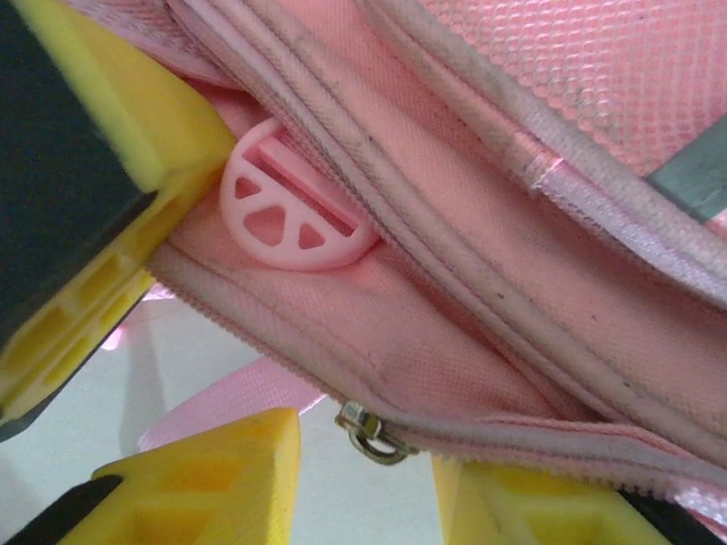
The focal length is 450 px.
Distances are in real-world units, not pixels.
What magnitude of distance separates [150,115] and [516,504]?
0.076 m

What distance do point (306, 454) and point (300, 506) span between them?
0.018 metres

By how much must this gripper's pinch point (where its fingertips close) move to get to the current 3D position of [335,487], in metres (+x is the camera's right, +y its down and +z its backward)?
(-0.010, 0.040, -0.059)

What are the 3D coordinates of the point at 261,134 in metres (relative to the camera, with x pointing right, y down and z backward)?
(-0.018, -0.025, -0.081)

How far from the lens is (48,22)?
0.199 feet

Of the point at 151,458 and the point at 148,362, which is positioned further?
the point at 148,362

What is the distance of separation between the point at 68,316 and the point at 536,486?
0.071 m

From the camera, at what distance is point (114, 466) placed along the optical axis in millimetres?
68

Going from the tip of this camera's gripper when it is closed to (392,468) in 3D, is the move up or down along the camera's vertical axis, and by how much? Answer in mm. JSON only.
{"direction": "down", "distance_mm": 33}

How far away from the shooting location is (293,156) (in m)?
0.080

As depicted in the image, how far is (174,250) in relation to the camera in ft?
0.266

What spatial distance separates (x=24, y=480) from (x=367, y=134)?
0.657 ft

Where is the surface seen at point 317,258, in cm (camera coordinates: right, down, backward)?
(-0.8, -0.3, -7.8)

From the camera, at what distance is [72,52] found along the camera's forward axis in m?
0.061

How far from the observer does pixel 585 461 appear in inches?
2.38

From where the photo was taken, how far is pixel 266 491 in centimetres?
7.0

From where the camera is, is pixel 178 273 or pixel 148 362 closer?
pixel 178 273

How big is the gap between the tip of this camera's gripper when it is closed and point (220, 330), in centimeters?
9.5

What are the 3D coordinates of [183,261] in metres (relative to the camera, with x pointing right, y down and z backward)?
(-0.032, -0.002, -0.081)

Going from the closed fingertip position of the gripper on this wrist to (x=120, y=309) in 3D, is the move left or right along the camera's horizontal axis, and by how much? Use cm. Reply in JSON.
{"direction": "left", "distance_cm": 4.9}

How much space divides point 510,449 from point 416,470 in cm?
9.5

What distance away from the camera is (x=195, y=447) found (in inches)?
2.91

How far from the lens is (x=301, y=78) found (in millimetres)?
75
